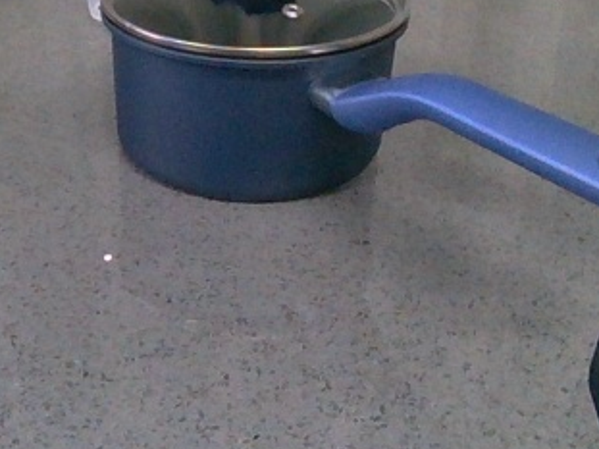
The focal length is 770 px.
### Hey, which is nearer the camera, pixel (237, 282) or pixel (110, 132)? Reply in plain English.
Of pixel (237, 282) and pixel (110, 132), the one in front from the camera's view is pixel (237, 282).

### How far is pixel (79, 114) from where the picture was taken? Reply in plain English.
From the viewpoint of this photo, pixel (79, 114) is 19.0 inches away.

### What's the straight distance from pixel (4, 401) over to pixel (418, 93)? Reply in plain English.
A straight line from pixel (4, 401) to pixel (418, 93) would be 8.2 inches long.

### Verify: pixel (18, 16) has smaller depth from the camera than pixel (451, 85).
no

### Tell me how far it is between pixel (79, 114) and pixel (451, 85). Reply in plain English.
In the real scene, pixel (79, 114) and pixel (451, 85) are separated by 10.1 inches, point to point.

### From this vantage point, how far off is pixel (418, 93)? Reply in plain English.
The camera is separated from pixel (418, 93) by 12.8 inches.

### How far is pixel (4, 401) from where the picture was taken? Reply in plain English.
In camera coordinates, pixel (4, 401) has a depth of 11.3 inches.

